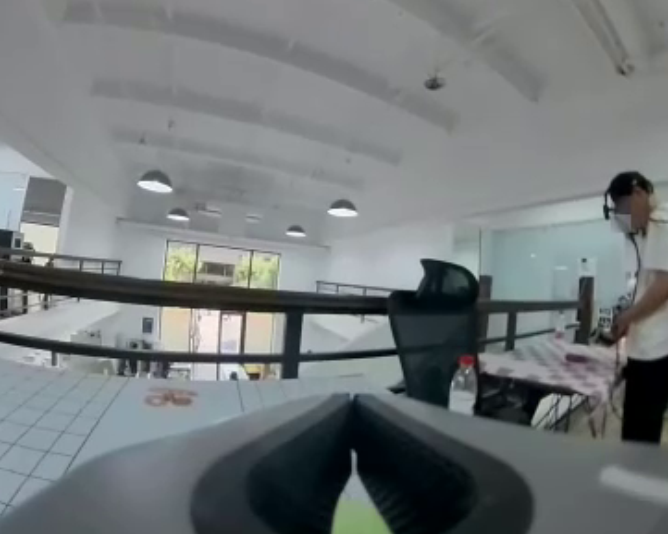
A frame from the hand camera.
[request] In this picture, how far from the camera is the spot at (117, 329)?
[reply] 4.93 m
[request] am i right that the spot at (570, 200) is further from camera than the spot at (210, 337)
True or false?
[reply] false
[request] The spot at (439, 39) and the spot at (134, 93): distance?
[reply] 4.13 m
[request] What's the z-distance of the spot at (134, 93) from the camera?
[reply] 3.17 m
[request] How far away from the viewer does the spot at (404, 143) sit?
[reply] 4.62 m
[request] How far away does the spot at (439, 39) sit from the point where this was shot?
[reply] 2.37 m
[request] Straight-line distance, the spot at (404, 143) to the spot at (570, 200)?
[reply] 2.88 m
[request] does the spot at (559, 231) sit further than 3 m away from the lens
True or false?
[reply] true
